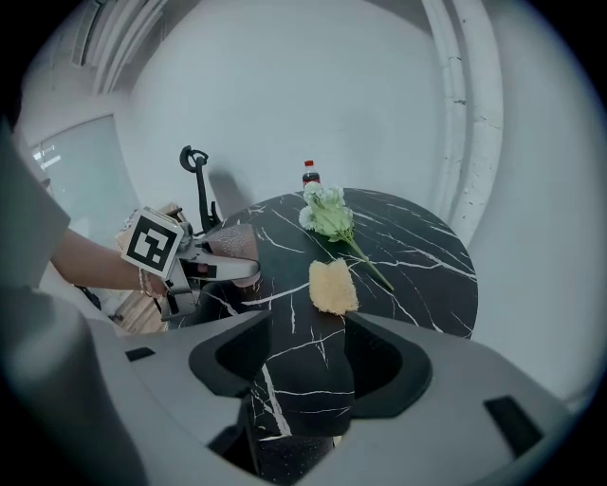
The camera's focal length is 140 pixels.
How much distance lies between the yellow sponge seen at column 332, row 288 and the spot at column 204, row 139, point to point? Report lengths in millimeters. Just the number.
1407
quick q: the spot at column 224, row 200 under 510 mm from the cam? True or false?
False
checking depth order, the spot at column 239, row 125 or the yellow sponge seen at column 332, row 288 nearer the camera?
yellow sponge seen at column 332, row 288
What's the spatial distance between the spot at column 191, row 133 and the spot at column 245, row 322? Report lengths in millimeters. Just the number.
1554
